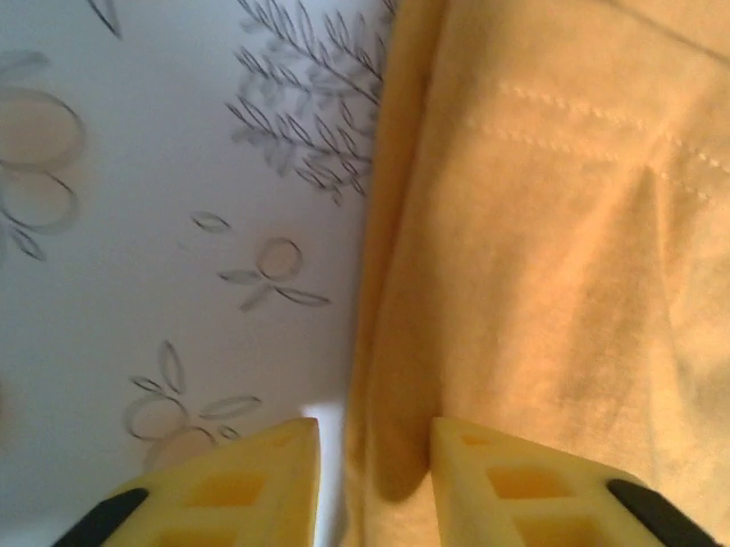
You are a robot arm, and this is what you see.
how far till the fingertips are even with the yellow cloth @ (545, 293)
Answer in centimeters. 2.1 centimetres.
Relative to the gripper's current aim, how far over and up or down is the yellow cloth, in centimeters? 3.9 centimetres right, 2.3 centimetres up.
